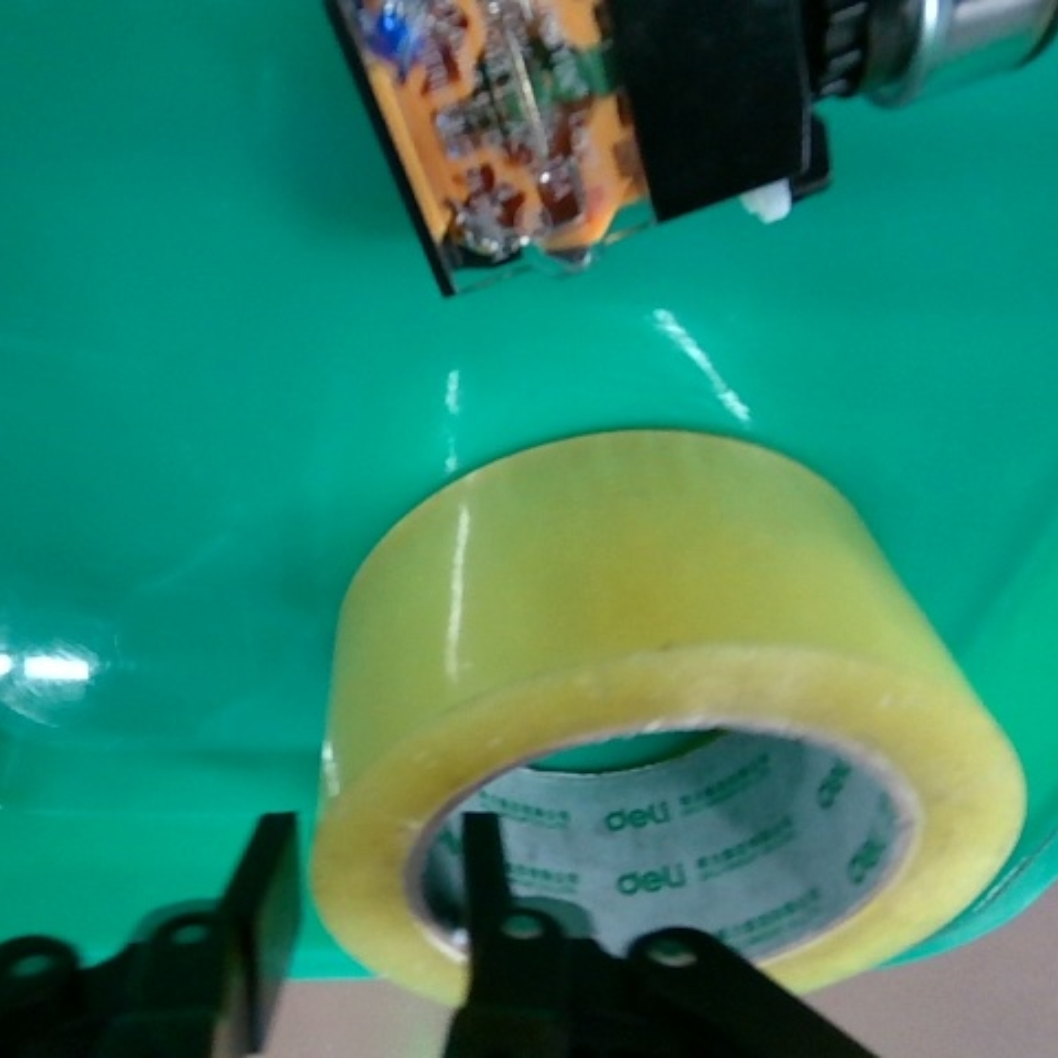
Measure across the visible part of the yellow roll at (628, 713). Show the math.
Actual size ≈ 9.3 cm
Opposite edges: (329, 725), (977, 700)
Size in pixels = √((977 - 329)² + (725 - 700)²) = 648 px
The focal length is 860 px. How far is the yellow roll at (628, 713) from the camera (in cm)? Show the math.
Distance = focal length · actual size / size in pixels = 860 · 9.3 / 648 = 12.3 cm
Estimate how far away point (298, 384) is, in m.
0.132
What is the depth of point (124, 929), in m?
0.191
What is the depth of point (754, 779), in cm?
17.2
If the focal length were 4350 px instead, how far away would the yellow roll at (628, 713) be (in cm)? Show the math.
Distance = focal length · actual size / size in pixels = 4350 · 9.3 / 648 = 62.4 cm
